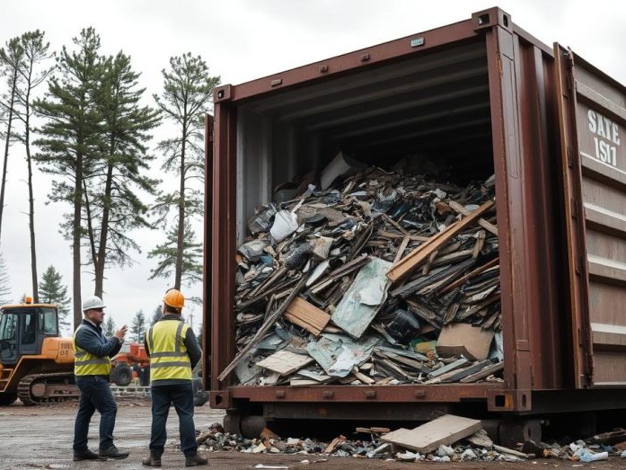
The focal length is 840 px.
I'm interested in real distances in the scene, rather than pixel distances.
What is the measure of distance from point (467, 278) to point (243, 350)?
7.14ft

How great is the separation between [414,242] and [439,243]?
1.42 feet

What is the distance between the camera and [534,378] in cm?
639

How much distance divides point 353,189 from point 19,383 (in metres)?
13.4

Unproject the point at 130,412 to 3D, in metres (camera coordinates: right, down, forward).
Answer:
(-4.02, 3.90, 18.24)

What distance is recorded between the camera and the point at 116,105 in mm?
31161

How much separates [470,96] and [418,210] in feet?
4.17

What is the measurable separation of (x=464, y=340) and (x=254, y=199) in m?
2.85

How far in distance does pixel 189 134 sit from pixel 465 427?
1043 inches

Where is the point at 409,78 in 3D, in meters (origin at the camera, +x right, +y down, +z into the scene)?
(0.89, -1.46, 7.88)

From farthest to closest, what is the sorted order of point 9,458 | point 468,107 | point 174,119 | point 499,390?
point 174,119 → point 468,107 → point 9,458 → point 499,390

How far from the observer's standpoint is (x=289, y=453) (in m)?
7.37

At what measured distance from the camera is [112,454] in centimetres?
718

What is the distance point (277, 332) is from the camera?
790cm

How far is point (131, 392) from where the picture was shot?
29.7 meters

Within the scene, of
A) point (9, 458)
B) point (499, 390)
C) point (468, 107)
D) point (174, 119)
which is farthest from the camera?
point (174, 119)

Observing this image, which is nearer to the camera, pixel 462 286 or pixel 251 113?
pixel 462 286

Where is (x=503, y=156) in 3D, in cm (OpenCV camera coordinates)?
(143, -59, 640)

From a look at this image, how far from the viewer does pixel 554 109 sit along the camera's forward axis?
7.17m

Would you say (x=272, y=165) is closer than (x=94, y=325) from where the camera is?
No

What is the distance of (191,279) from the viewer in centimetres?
3694

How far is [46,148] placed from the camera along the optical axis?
30.5 meters
